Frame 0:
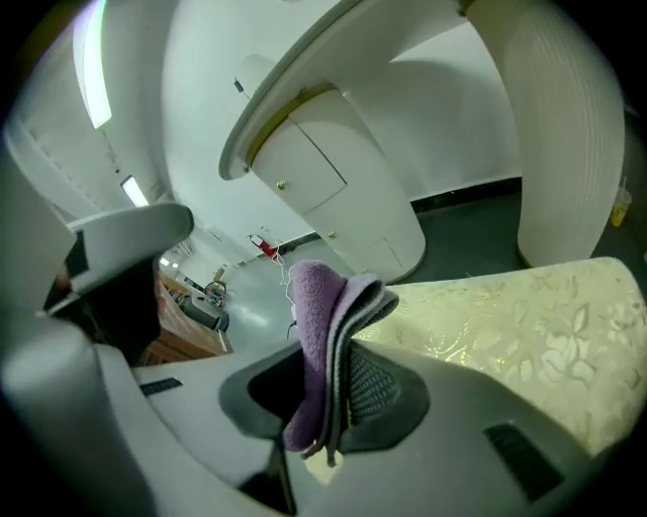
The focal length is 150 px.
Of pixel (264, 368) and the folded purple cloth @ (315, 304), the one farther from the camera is the folded purple cloth @ (315, 304).
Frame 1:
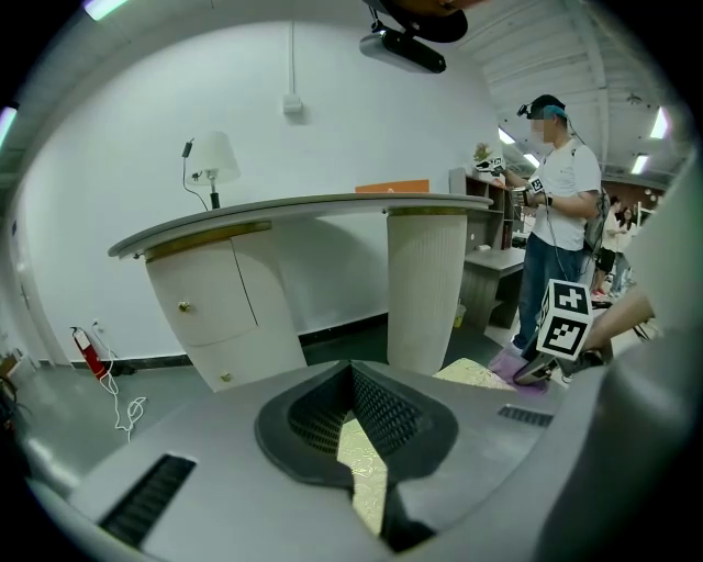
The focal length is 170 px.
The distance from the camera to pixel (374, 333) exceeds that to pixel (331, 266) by 17 cm.
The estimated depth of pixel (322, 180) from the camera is 75 cm.
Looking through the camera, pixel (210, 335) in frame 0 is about 130 cm away.
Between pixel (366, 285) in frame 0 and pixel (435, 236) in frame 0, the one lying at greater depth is pixel (435, 236) in frame 0.
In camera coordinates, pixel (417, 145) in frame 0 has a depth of 53 cm.
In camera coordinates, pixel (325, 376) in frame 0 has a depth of 8 cm.
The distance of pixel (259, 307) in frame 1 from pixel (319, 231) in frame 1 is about 54 cm.
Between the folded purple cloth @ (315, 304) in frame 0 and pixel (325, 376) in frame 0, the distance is 5 cm.
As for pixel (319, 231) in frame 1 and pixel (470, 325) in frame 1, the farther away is pixel (470, 325) in frame 1.
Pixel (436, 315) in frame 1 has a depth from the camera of 54 cm.
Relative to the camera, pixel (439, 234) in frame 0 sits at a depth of 64 cm.
